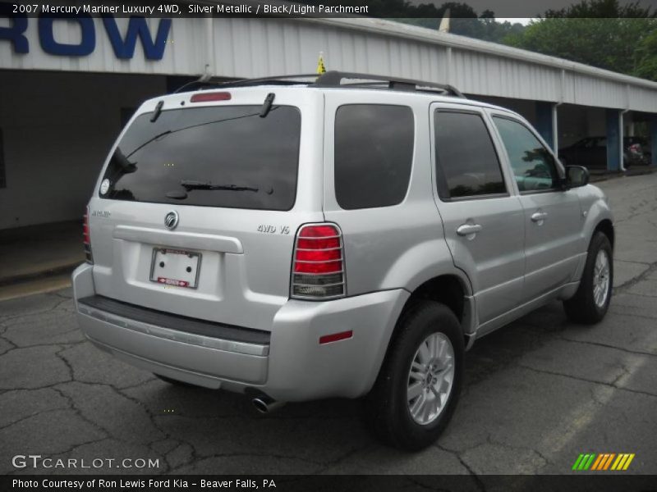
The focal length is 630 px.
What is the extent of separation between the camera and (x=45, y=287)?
791cm

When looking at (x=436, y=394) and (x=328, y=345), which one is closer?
(x=328, y=345)

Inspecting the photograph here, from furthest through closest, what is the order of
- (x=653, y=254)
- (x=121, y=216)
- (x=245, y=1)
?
(x=245, y=1) > (x=653, y=254) > (x=121, y=216)

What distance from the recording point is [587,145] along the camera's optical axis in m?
30.7

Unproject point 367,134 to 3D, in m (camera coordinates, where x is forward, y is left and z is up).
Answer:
(3.21, -0.20, 0.56)

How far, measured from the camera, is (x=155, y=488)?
3.05m

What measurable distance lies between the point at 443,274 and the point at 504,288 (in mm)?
824

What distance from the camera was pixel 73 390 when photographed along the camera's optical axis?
4289mm

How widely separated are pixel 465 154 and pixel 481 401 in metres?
1.55

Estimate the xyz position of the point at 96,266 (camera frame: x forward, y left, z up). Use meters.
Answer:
(3.59, 1.31, -0.11)

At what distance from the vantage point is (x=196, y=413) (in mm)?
3887

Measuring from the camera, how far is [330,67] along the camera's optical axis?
41.2 feet

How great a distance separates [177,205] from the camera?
3.20 meters

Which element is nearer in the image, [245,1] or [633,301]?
[633,301]

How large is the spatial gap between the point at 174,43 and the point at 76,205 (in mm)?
5524

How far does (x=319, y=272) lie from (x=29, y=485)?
1788 mm

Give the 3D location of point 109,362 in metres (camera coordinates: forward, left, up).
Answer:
(4.83, 1.67, -0.89)

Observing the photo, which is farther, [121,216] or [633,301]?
[633,301]

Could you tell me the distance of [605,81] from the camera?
2547 centimetres

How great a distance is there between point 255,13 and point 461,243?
8414mm

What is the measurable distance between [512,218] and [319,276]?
1.80 meters

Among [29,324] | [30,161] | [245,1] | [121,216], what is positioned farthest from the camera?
[30,161]

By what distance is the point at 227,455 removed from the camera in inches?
132
